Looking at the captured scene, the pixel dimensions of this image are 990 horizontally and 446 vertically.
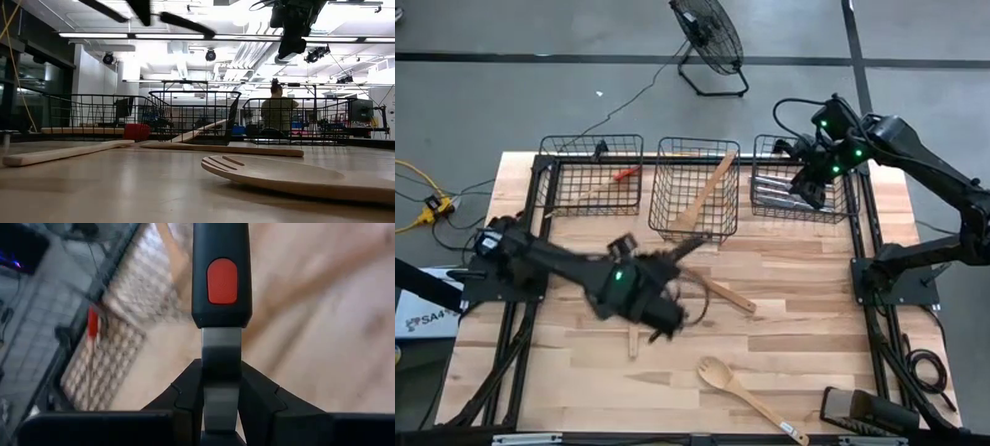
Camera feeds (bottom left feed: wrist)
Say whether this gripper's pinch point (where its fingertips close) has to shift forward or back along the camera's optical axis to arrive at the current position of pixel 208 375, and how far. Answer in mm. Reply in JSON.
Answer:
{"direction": "back", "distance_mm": 21}

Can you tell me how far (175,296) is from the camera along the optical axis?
39.0 centimetres

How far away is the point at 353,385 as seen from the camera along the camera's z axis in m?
0.255

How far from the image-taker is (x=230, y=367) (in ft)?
0.285

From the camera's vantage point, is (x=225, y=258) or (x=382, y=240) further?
(x=382, y=240)

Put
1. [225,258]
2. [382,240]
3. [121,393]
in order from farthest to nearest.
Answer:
[121,393] → [382,240] → [225,258]

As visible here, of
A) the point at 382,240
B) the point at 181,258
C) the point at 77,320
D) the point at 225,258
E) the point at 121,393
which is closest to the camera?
the point at 225,258

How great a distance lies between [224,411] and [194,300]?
0.175ft

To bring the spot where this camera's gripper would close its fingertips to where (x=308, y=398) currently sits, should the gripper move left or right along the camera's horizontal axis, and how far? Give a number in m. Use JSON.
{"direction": "right", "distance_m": 0.142}

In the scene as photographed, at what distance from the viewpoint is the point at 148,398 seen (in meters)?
0.382

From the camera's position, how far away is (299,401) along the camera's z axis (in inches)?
2.53

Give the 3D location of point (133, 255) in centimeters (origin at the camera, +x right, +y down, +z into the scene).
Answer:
(-15.0, -18.4, 45.4)

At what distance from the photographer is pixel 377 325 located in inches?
9.97

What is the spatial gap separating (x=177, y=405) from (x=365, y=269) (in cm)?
32.9

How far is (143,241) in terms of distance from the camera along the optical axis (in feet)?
1.462

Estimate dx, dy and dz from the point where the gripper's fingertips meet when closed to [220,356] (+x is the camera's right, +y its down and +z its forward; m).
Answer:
(-0.001, -0.010, -0.023)

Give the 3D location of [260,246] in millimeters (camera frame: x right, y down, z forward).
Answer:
(103, -149, 333)

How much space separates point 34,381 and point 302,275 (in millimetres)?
662

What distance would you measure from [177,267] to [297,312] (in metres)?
0.216

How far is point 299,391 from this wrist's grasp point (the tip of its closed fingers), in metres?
0.222

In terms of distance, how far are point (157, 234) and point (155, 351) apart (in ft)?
0.834

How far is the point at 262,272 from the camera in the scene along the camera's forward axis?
325mm

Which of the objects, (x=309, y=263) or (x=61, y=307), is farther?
(x=61, y=307)

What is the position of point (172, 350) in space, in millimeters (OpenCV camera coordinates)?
(-48, 26, 375)

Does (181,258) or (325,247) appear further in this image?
(181,258)

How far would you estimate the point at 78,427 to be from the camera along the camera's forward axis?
1.38 inches

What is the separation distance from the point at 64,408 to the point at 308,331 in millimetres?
529
